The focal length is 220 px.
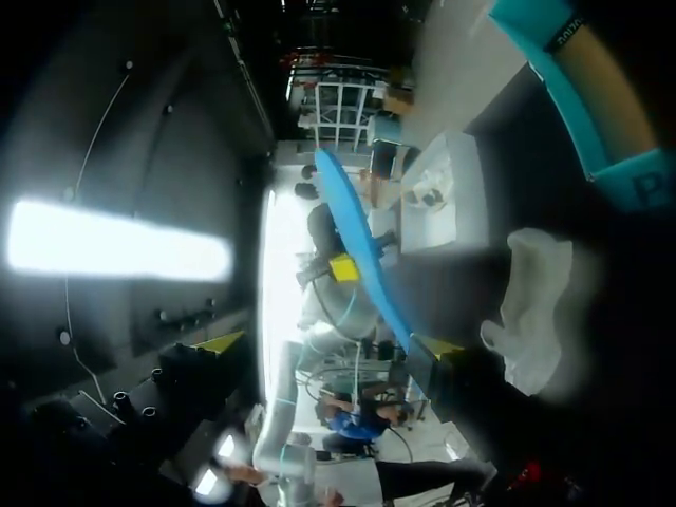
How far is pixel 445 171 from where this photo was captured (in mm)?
502

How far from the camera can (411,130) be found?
2738mm

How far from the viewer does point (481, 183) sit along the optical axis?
423 mm

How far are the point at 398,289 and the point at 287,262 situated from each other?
12.795 feet

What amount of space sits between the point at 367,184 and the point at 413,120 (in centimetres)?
235.9

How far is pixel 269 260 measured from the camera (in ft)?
15.812

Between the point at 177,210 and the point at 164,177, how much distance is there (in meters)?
0.572

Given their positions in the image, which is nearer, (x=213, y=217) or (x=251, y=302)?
(x=213, y=217)

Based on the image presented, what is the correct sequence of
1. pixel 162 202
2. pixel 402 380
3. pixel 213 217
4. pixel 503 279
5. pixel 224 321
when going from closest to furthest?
pixel 503 279
pixel 402 380
pixel 162 202
pixel 213 217
pixel 224 321

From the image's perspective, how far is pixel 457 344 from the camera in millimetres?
507

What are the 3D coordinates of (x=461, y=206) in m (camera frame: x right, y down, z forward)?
(0.281, -0.104, 0.417)

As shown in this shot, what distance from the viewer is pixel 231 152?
3.815 metres

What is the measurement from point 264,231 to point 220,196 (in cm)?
135.1

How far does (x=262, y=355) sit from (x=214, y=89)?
5.539 meters

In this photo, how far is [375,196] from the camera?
15.993ft

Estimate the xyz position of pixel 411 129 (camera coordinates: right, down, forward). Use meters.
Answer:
(1.170, -1.830, 2.739)

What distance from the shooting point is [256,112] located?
399.2 centimetres

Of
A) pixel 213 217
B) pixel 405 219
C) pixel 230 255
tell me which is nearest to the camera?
pixel 405 219

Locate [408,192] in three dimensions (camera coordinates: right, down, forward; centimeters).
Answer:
(25.5, -20.6, 69.0)

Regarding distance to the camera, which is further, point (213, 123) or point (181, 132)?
point (213, 123)

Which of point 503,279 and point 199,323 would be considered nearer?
point 503,279

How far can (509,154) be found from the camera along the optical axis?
317 millimetres

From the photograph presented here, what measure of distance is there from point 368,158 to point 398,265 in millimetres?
4515
